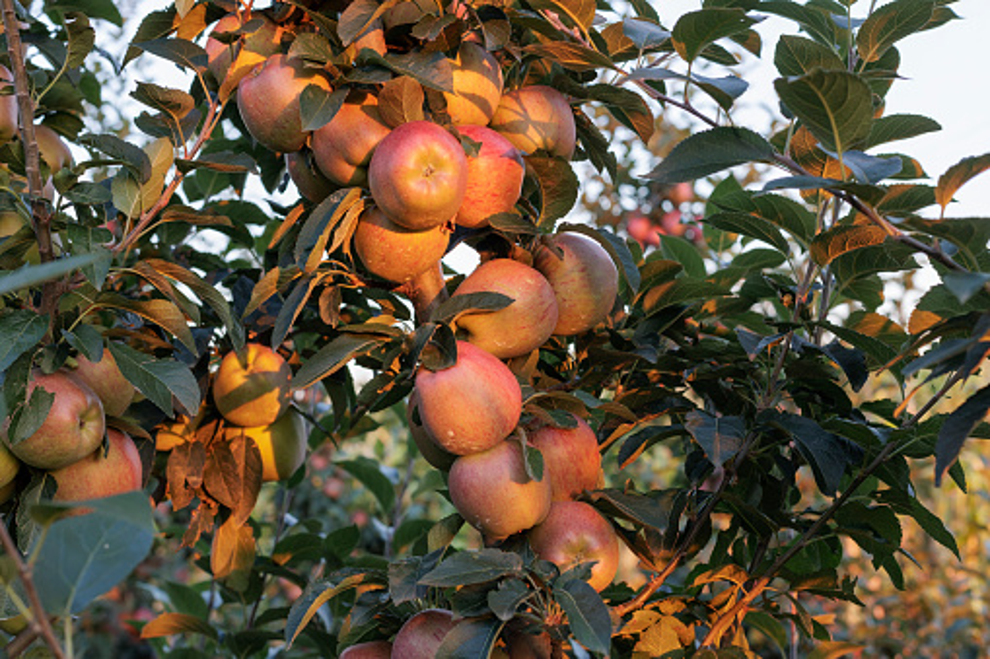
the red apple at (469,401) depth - 36.7 in
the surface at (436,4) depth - 39.2 in
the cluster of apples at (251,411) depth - 45.0 in
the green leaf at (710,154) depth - 35.1 in
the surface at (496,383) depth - 37.2 in
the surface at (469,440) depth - 37.3 in
